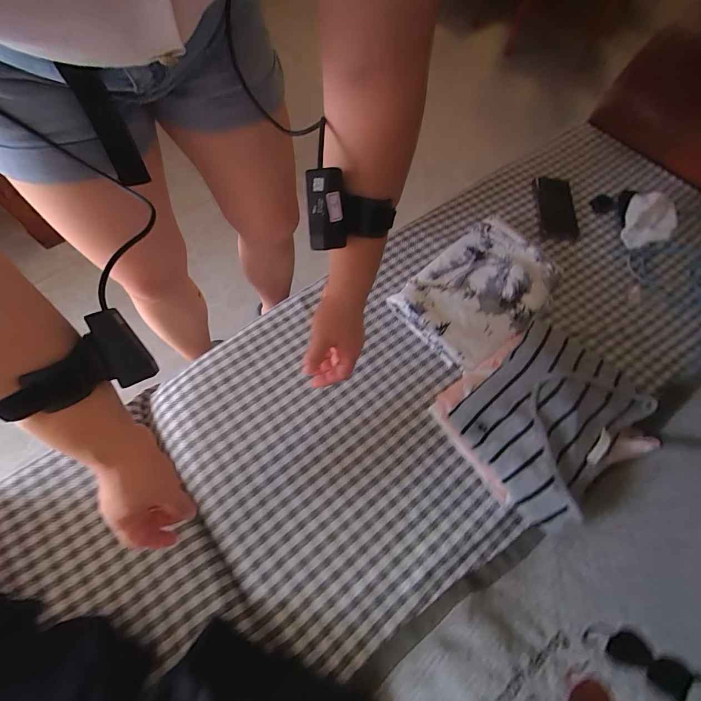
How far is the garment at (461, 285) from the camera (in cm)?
58.4
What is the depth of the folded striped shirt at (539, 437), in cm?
44.2
